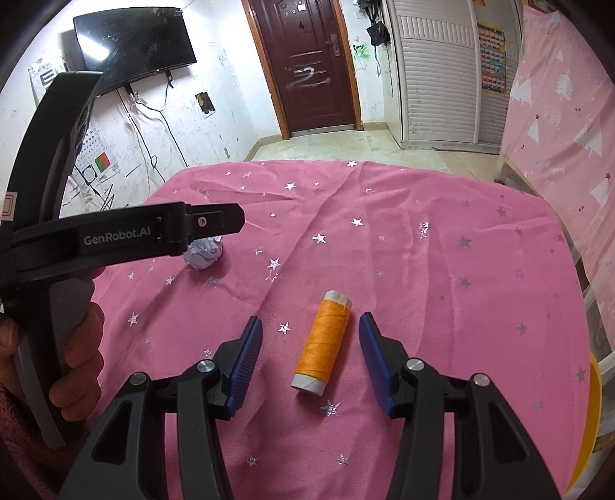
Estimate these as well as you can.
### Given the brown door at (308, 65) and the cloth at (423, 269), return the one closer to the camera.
The cloth.

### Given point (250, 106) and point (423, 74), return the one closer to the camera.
Point (423, 74).

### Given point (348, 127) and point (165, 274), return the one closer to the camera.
Point (165, 274).

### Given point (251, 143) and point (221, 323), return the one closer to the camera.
Point (221, 323).

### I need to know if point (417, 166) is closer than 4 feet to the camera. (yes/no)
No.

